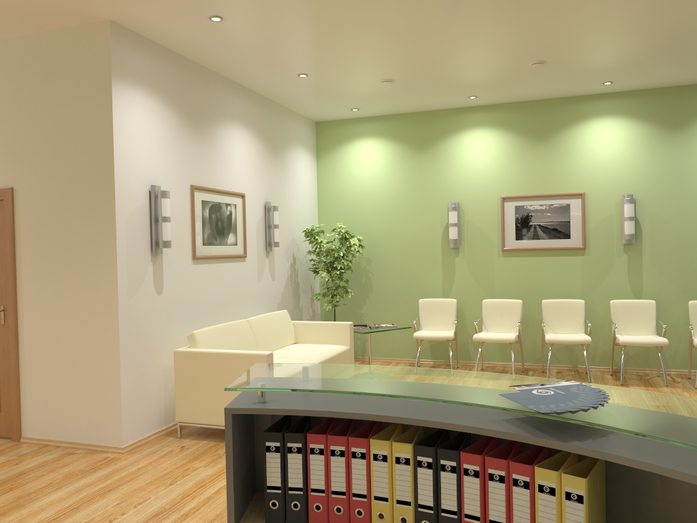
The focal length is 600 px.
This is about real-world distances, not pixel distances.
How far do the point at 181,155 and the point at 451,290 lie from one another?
13.1 feet

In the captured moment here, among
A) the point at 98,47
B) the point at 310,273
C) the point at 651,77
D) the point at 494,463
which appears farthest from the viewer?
the point at 310,273

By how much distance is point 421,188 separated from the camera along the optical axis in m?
8.02

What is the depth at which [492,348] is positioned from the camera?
7.76 m

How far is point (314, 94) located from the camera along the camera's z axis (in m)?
7.02

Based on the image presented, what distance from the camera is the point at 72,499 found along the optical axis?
3826 millimetres

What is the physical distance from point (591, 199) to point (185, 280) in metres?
4.88

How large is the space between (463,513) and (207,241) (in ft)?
15.3

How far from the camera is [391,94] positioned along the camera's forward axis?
7.07 m

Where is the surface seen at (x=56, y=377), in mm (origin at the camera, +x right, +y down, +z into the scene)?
(-2368, 942, 4900)

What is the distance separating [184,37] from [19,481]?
362cm

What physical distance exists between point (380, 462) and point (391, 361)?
6535 millimetres

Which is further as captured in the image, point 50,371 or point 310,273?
point 310,273

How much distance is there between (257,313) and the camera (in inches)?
268

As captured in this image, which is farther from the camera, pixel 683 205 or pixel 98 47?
pixel 683 205

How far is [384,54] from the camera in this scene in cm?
563

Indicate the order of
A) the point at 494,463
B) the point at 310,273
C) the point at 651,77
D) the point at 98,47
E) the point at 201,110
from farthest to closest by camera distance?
the point at 310,273
the point at 651,77
the point at 201,110
the point at 98,47
the point at 494,463

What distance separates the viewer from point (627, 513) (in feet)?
5.16

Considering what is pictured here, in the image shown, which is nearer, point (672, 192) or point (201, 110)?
point (201, 110)

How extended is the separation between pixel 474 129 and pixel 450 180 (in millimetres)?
700

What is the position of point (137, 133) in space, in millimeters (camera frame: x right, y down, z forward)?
(-1720, -1039, 4914)

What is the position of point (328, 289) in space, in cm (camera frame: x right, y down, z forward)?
(-26, 37, 790)

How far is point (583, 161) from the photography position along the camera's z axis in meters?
7.34
